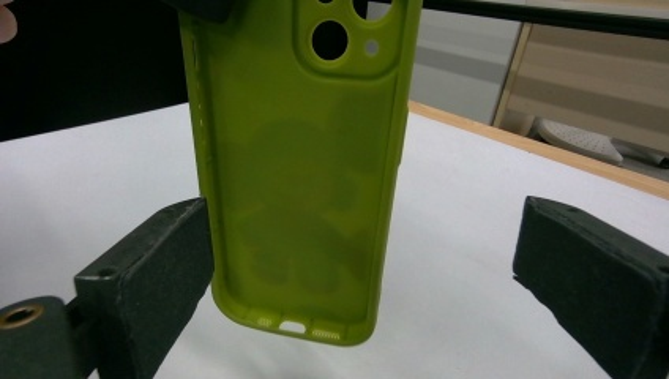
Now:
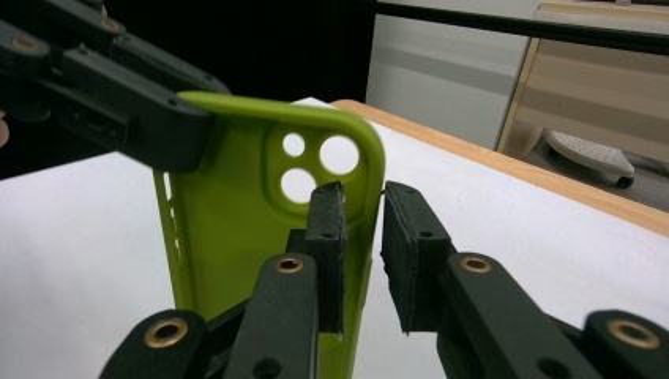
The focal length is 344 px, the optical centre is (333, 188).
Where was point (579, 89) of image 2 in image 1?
[570, 76]
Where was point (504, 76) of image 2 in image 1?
[496, 65]
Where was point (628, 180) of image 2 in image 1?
hidden
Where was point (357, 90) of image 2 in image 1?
hidden
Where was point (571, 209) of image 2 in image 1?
[565, 172]
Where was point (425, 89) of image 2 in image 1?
[418, 78]
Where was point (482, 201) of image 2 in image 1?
[477, 165]
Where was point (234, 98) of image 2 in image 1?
moved
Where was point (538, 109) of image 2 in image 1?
[530, 98]
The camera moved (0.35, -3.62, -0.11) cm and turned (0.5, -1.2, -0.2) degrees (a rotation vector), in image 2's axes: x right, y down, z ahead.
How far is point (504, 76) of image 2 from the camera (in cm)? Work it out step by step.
In image 1: (496, 65)
Lens distortion: small
Without the rotation = (496, 65) rotated by (-0.5, 1.2, 0.2) degrees = (505, 68)
Parallax in y = 68 - 76 = -8 px, too small to triangulate
Depth ≈ 134.5 cm
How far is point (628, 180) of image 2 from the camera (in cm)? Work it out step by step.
In image 1: hidden, so can't triangulate
Depth ≈ 159.1 cm
